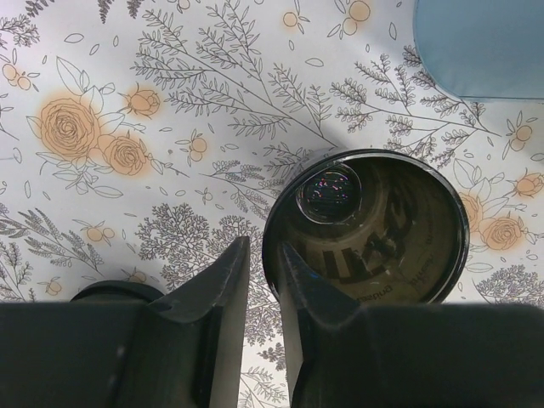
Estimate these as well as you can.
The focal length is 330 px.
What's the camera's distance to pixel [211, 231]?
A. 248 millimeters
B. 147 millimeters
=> A. 248 millimeters
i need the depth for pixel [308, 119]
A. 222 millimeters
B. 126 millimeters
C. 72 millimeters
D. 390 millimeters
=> A. 222 millimeters
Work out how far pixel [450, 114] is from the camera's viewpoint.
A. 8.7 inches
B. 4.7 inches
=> A. 8.7 inches
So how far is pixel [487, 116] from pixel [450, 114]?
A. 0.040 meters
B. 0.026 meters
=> B. 0.026 meters
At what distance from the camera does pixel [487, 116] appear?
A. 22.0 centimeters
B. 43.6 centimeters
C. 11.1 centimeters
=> A. 22.0 centimeters
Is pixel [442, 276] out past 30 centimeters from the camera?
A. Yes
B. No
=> B. No
